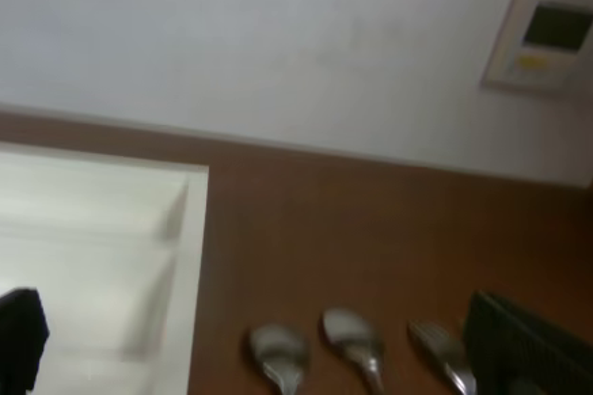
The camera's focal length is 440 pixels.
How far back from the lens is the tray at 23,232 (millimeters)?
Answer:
319mm
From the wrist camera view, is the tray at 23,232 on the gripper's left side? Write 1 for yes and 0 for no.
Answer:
1
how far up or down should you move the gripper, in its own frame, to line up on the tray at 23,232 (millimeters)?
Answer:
117mm down
